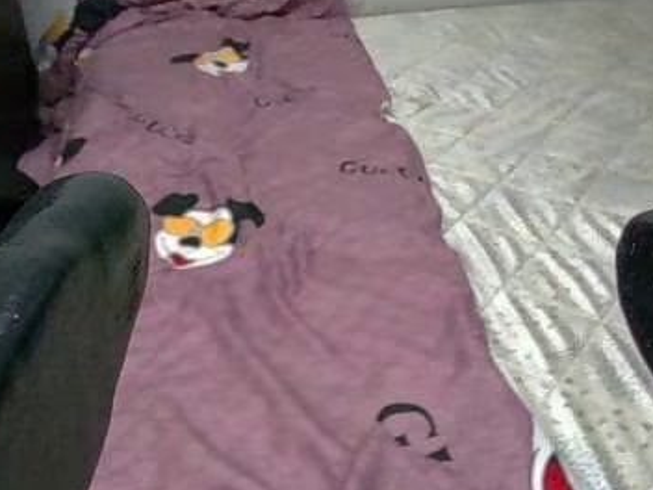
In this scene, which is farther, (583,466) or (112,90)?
(112,90)

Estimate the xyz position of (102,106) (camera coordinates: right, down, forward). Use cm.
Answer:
(-30.6, -19.0, 102.2)

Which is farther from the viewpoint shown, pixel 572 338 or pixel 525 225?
pixel 525 225

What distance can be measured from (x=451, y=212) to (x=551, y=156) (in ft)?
0.61

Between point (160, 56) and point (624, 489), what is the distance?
91.6cm

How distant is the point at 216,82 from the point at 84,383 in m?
1.04

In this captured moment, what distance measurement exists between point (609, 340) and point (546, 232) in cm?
16.5

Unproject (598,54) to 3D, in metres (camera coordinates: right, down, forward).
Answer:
(0.446, -0.312, 1.206)

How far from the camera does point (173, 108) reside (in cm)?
100.3

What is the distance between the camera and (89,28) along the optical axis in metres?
1.25

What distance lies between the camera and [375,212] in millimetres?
786

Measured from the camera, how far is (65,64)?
4.172 feet

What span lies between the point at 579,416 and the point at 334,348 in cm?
19.8

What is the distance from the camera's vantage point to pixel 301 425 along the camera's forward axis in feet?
1.81

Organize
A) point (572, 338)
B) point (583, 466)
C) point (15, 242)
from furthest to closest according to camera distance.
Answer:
point (572, 338)
point (583, 466)
point (15, 242)

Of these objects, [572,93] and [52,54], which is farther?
[52,54]

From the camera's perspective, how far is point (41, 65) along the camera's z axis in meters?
1.32

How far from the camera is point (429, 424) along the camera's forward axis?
551 millimetres

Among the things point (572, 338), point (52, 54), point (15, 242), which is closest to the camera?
point (15, 242)

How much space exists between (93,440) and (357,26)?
52.65 inches

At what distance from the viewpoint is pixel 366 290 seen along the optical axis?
68.0 cm

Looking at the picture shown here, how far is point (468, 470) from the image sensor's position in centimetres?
51.6

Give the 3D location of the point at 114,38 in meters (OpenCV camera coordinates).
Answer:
(-0.352, -0.343, 1.227)
